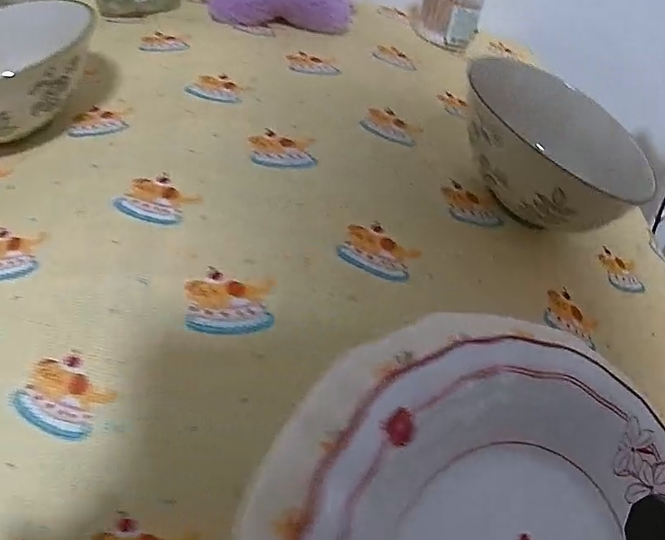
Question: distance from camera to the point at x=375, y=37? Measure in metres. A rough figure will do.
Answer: 0.43 m

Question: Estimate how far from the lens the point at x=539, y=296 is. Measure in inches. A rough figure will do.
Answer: 10 in

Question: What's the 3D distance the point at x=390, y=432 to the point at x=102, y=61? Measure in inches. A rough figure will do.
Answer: 13 in

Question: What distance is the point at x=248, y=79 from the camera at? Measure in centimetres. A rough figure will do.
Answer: 34 cm

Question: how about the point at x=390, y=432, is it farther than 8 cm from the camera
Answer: Yep

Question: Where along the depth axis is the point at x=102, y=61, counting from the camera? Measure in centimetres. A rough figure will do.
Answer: 34 cm

